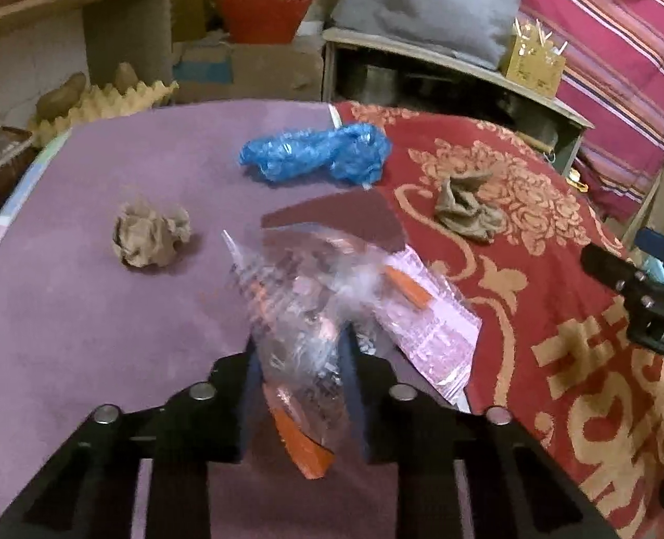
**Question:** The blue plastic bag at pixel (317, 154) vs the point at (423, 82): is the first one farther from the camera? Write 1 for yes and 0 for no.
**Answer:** 0

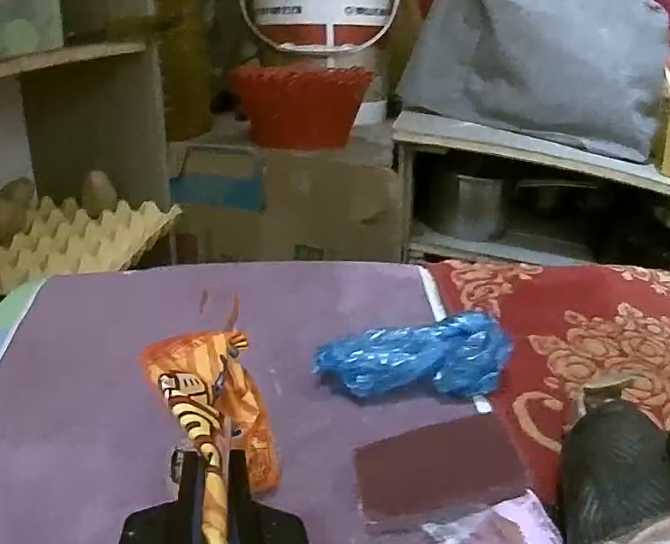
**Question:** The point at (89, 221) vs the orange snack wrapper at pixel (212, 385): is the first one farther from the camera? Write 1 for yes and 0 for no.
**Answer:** 1

